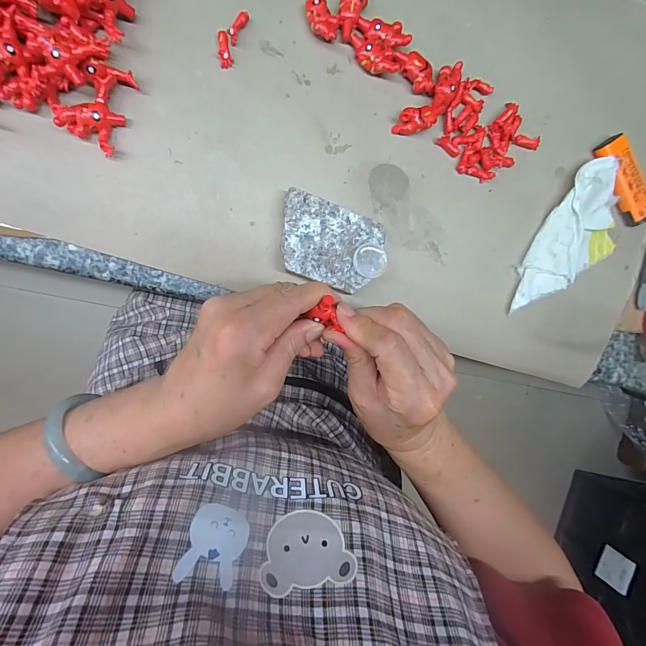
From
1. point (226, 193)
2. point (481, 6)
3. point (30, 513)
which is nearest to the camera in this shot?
point (30, 513)

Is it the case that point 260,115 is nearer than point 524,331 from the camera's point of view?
Yes

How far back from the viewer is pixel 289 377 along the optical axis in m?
0.360

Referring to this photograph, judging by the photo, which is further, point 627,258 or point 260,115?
point 627,258

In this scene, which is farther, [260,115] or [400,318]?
[260,115]

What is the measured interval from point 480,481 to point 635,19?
432 mm

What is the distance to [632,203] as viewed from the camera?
32.8cm

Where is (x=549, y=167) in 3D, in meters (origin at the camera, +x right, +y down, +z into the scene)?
(0.200, -0.139, 0.321)

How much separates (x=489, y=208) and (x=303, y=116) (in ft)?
0.583

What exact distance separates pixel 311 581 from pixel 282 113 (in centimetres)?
31.4

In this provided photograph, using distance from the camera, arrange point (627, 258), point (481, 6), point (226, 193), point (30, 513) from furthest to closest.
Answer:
point (627, 258) → point (481, 6) → point (226, 193) → point (30, 513)

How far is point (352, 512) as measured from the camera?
215 mm

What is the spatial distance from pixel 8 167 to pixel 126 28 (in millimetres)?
130

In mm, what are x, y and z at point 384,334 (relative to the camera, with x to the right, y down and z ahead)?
(35, 7, 202)

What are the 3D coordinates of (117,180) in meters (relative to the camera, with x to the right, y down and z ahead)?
(-0.152, -0.105, 0.245)

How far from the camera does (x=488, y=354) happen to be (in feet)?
1.123

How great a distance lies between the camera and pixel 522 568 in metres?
0.296

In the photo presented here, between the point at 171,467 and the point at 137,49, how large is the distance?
28.7cm

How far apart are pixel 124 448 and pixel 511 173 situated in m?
0.367

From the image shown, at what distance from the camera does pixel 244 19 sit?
248 millimetres

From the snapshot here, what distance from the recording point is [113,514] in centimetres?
17.2

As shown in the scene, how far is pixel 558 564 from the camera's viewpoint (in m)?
0.302

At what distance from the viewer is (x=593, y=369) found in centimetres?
36.2
